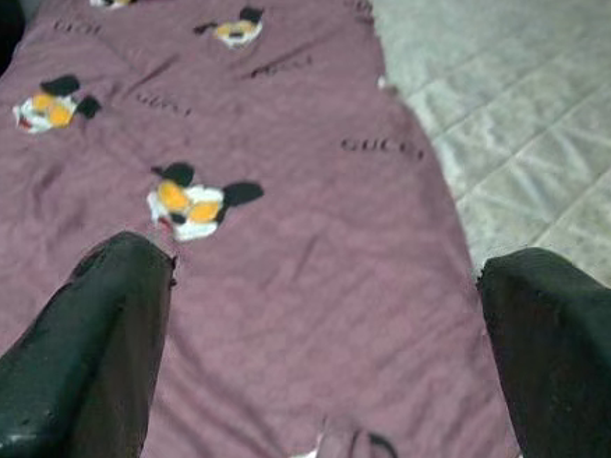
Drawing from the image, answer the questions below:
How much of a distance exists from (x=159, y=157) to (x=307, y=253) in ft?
0.855

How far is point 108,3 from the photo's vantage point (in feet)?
3.526

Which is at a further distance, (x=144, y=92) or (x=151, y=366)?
(x=144, y=92)

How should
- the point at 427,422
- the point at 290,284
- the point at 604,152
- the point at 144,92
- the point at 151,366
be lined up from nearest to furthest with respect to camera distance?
the point at 151,366 < the point at 427,422 < the point at 290,284 < the point at 604,152 < the point at 144,92

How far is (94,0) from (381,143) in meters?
0.712

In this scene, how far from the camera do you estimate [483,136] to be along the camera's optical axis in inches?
29.66

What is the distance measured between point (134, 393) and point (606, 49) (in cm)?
104.2

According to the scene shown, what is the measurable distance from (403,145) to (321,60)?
253 millimetres

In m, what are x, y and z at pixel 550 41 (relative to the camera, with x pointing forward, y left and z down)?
(0.972, -0.407, -0.313)

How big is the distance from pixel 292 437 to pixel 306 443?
0.011 m

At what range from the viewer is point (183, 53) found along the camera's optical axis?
0.913 m

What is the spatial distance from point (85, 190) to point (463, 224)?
43.1 cm

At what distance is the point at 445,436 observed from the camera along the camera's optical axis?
1.330ft

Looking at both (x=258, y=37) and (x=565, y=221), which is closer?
(x=565, y=221)

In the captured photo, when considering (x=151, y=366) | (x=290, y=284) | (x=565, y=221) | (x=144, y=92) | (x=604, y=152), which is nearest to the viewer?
(x=151, y=366)

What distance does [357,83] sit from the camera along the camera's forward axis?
2.666ft

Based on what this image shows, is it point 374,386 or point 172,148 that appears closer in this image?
point 374,386

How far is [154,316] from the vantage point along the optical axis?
0.090m

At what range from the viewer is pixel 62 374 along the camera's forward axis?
6.0cm

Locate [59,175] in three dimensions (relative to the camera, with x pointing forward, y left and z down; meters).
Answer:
(0.685, 0.302, -0.066)

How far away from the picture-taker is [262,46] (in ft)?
3.023

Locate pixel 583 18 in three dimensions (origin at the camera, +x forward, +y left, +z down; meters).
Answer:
(1.040, -0.494, -0.373)

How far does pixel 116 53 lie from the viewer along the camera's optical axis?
92.1cm
